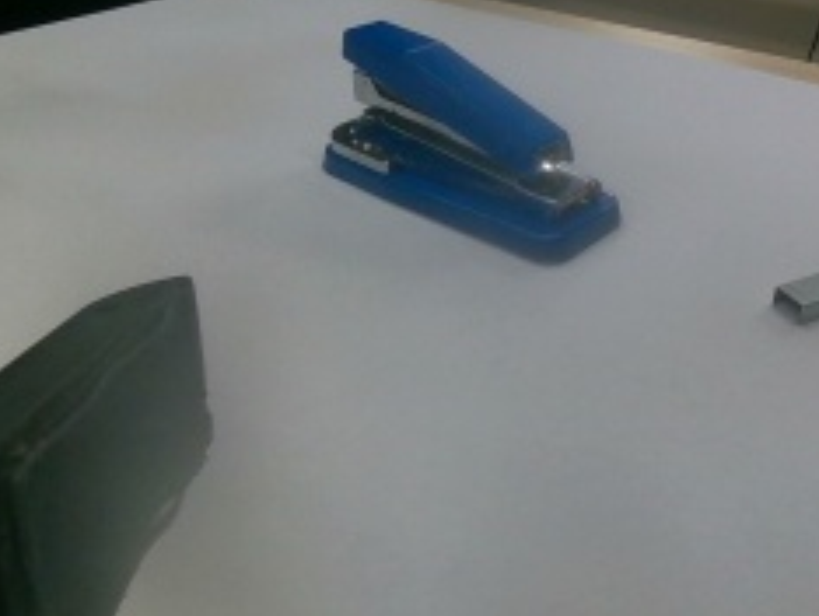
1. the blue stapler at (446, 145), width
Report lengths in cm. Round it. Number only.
6
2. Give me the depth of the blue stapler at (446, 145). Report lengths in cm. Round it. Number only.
31
